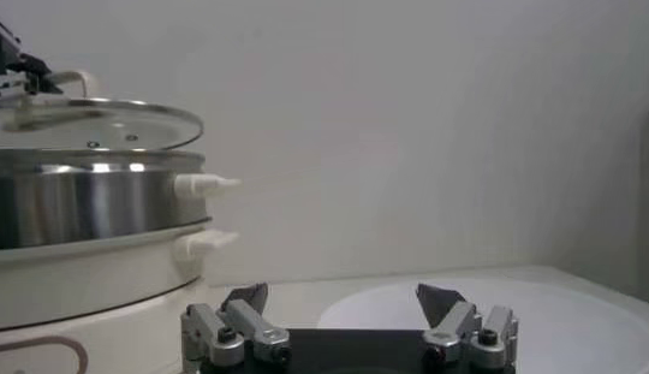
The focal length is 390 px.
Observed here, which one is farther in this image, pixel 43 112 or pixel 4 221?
pixel 43 112

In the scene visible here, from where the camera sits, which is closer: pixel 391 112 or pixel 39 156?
pixel 39 156

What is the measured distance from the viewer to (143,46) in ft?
2.387

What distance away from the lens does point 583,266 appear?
2.381ft

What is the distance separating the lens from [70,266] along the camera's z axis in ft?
0.961

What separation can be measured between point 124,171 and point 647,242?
87.1cm

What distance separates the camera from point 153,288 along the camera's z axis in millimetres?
340

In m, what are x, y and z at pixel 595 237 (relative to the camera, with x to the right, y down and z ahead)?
(0.505, 0.094, 0.723)

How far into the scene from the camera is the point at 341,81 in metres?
0.720

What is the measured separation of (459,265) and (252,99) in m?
0.491

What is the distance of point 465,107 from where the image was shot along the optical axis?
0.716m

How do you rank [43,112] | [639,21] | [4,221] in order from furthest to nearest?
[639,21] → [43,112] → [4,221]

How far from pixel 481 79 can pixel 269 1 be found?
408 mm

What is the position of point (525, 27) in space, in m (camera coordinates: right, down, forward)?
(0.360, -0.285, 0.707)

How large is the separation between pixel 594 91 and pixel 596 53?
6.8 centimetres

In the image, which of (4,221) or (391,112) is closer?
(4,221)

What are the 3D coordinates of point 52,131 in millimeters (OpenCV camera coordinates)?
(-241, -49, 348)

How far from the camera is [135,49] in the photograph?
0.728 metres

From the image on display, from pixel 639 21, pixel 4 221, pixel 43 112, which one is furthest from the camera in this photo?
pixel 639 21

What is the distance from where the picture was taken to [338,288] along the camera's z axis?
2.207ft

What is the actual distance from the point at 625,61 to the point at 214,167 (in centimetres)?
76.9

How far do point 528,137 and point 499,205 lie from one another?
0.434 ft

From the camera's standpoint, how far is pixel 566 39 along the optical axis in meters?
0.707
